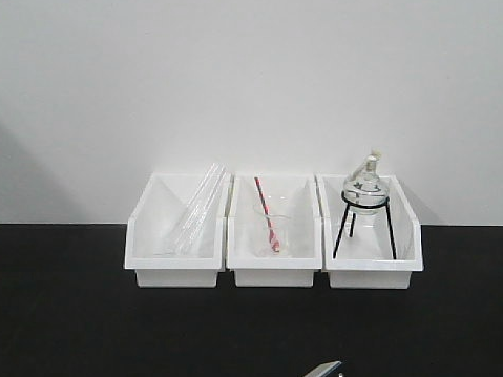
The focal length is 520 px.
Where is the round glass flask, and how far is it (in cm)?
(365, 192), 91.5 cm
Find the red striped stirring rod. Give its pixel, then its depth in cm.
(275, 244), 96.3 cm
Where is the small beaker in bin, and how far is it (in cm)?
(263, 246), 97.1 cm
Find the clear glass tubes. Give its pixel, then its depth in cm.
(198, 212), 99.5 cm
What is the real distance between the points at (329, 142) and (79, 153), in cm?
48.1
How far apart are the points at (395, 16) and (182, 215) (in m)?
0.539
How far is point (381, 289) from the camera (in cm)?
85.7
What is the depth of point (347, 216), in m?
1.019
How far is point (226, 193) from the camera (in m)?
0.964
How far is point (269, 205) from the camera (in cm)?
101.3
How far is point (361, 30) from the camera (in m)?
0.898
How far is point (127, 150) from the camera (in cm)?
98.9
